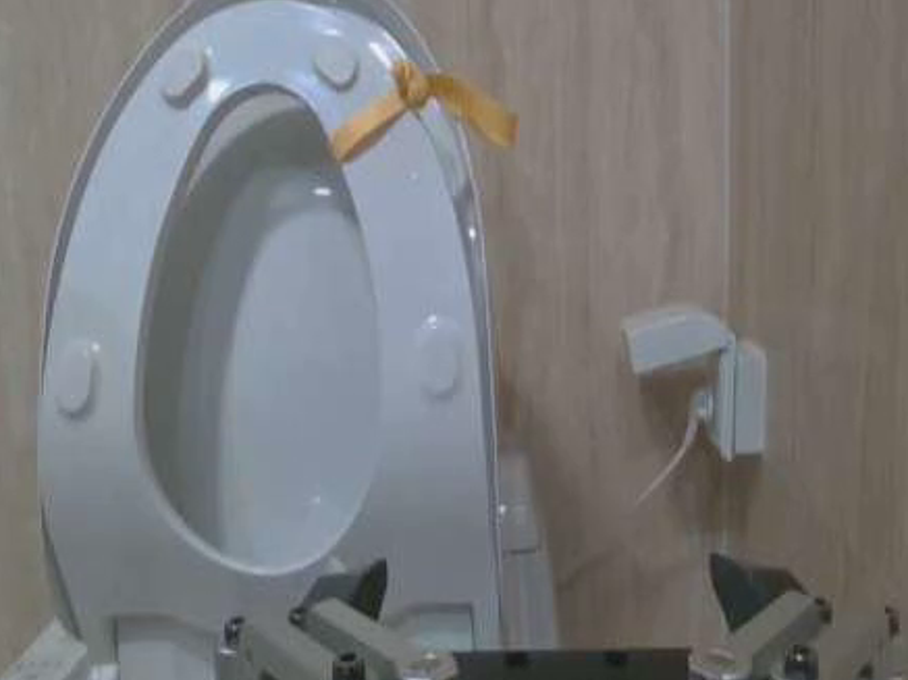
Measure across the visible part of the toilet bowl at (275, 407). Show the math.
Actual span ≈ 36.4 cm
Endpoints: (41, 417), (494, 399)
Span in the image = √((494 − 41)² + (417 − 399)²) = 453 px
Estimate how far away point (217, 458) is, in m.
0.611
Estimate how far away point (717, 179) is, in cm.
87.7
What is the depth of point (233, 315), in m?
0.614
